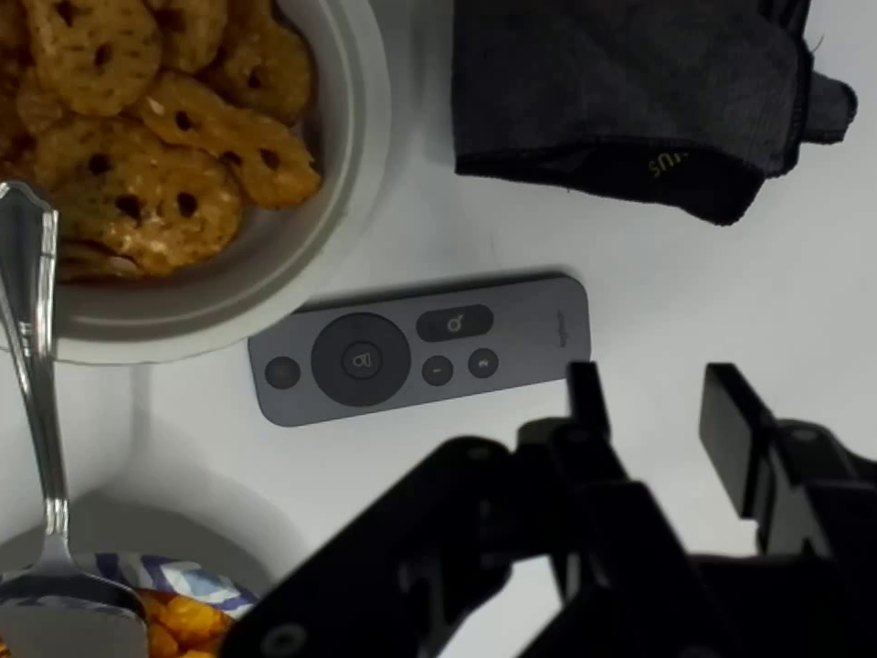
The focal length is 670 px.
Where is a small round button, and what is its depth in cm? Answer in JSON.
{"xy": [436, 368], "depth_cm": 28.1}
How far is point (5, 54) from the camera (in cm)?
20.6
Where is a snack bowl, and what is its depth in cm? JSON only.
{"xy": [172, 318], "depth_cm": 20.8}
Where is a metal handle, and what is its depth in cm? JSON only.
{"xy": [17, 220], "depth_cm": 17.7}
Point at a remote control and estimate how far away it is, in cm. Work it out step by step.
Location: (354, 359)
Edges: (253, 376), (588, 317)
Span in the image = √((588 − 253)² + (376 − 317)²) = 340 px
True span ≈ 14.0 cm
Distance from the camera = focal length × true span / span in the image = 670 × 14.0 / 340 = 27.6 cm
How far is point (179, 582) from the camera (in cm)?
23.8
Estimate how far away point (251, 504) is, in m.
0.277
